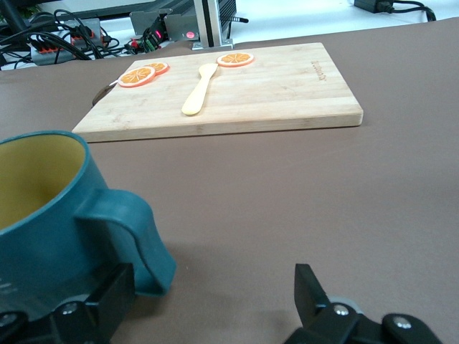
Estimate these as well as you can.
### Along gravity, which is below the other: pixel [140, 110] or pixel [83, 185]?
Pixel [140, 110].

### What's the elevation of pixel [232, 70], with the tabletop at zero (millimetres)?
Roughly 18 mm.

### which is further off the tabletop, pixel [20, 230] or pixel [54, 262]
Pixel [20, 230].

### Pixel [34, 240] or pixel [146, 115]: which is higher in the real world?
Pixel [34, 240].

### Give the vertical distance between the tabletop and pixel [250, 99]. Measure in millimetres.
Roughly 17 mm.

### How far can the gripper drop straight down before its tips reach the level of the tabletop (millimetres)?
Roughly 16 mm.

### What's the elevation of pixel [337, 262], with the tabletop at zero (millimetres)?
Roughly 0 mm.

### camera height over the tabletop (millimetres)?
Roughly 169 mm.

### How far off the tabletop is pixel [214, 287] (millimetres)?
Roughly 0 mm.

